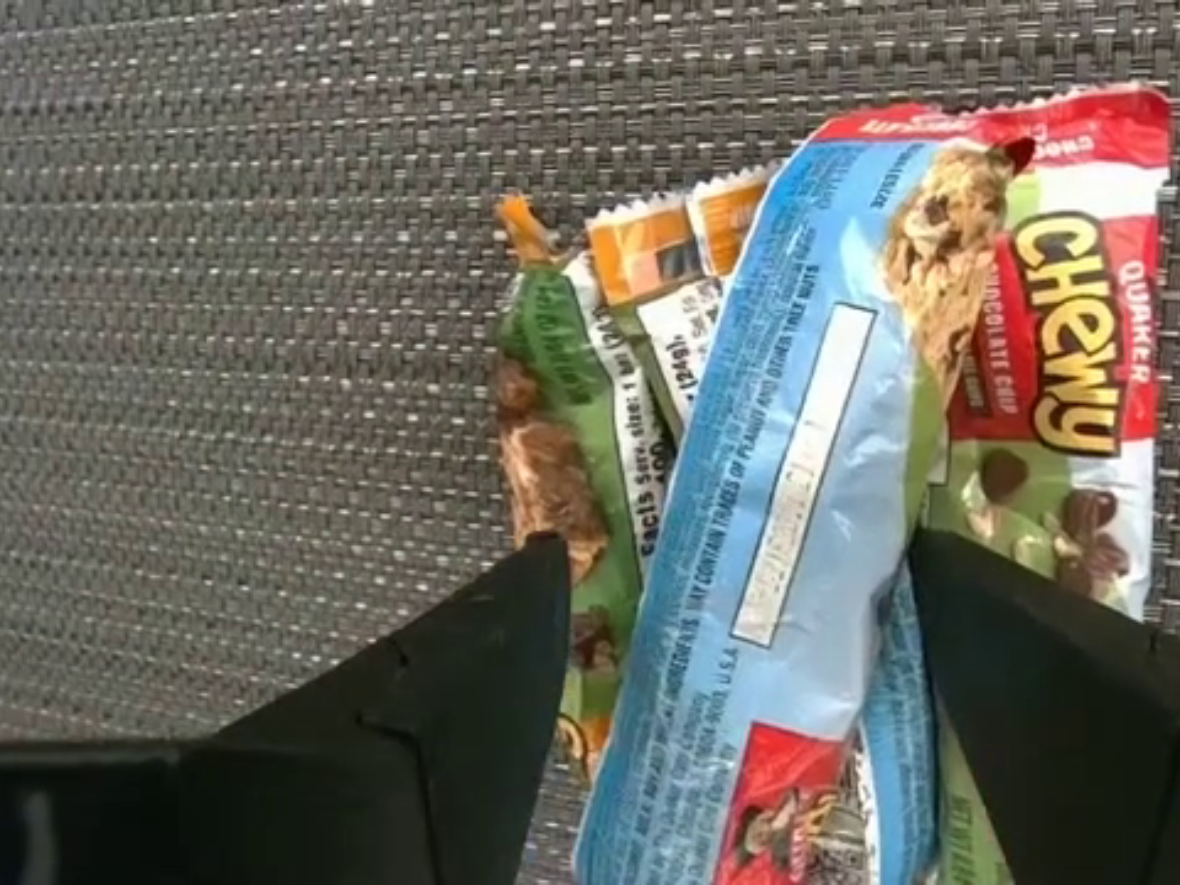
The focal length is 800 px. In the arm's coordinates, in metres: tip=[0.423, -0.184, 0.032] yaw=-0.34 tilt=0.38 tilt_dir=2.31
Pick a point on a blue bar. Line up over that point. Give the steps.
Blue bar: pixel (780, 492)
Where the gripper would land: (762, 571)
Gap right in the picture ~ 0.003 m
Gap up in the picture ~ 0.012 m
Picture right, in the arm's axes = (cos(yaw), sin(yaw)) = (cos(-0.34), sin(-0.34)) = (0.943, -0.333)
Picture up, in the arm's axes = (-sin(yaw), cos(yaw)) = (0.333, 0.943)
Move = gap right * picture right + gap up * picture up = 0.003 * (0.943, -0.333) + 0.012 * (0.333, 0.943) = (0.007, 0.010) m
Target = tip + move = (0.423, -0.184) + (0.007, 0.010) = (0.430, -0.174) m
Distance to move = sqrt(0.007**2 + 0.010**2) = 0.012 m
Lined up before the move (within 0.02 m)? 0.012 < 0.02, so yes
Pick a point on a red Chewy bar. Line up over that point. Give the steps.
Red Chewy bar: pixel (1060, 320)
Where the gripper would land: (762, 571)
Gap right in the picture ~ 0.037 m
Gap up in the picture ~ 0.033 m
Picture right, in the arm's axes = (cos(yaw), sin(yaw)) = (cos(-0.34), sin(-0.34)) = (0.943, -0.333)
Picture up, in the arm's axes = (-sin(yaw), cos(yaw)) = (0.333, 0.943)
Move = gap right * picture right + gap up * picture up = 0.037 * (0.943, -0.333) + 0.033 * (0.333, 0.943) = (0.046, 0.019) m
Target = tip + move = (0.423, -0.184) + (0.046, 0.019) = (0.469, -0.165) m
Distance to move = sqrt(0.046**2 + 0.019**2) = 0.050 m
Lined up before the move (within 0.02 m)? 0.050 >= 0.02, so no
